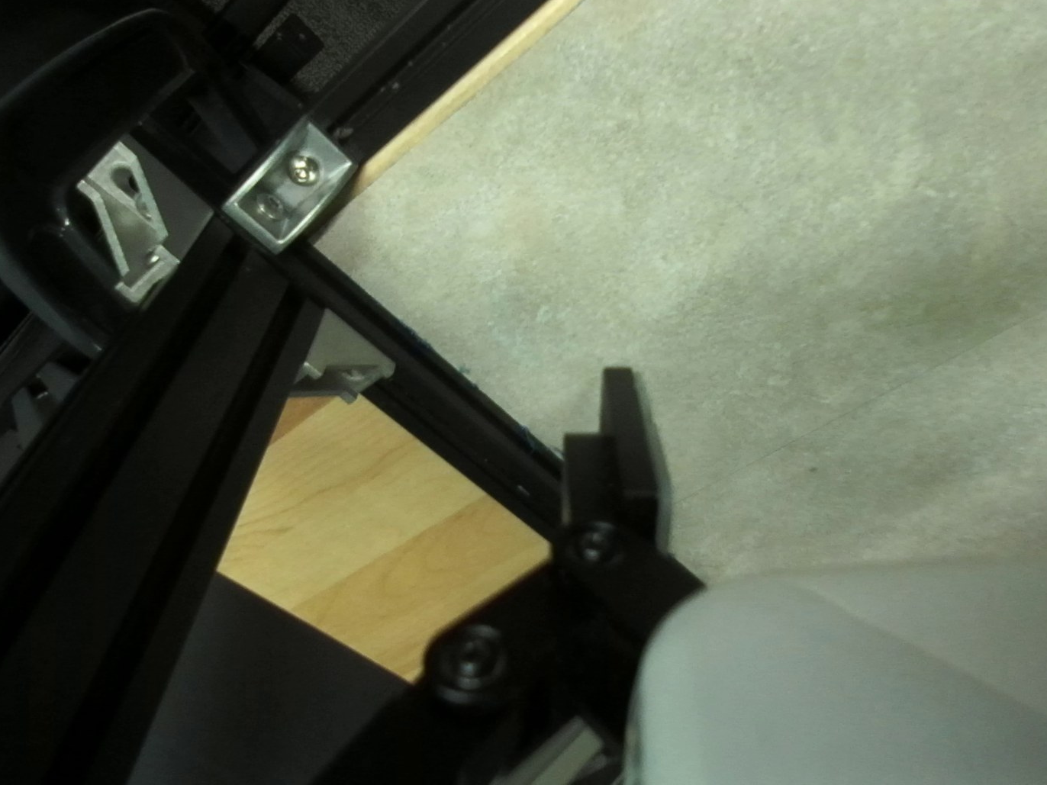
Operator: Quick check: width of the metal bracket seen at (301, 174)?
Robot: My estimate is 0.8 inches.
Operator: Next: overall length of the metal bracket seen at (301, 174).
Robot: Best guess, 1.3 inches.
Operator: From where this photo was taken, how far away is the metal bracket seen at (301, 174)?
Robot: The depth is 9.1 inches.
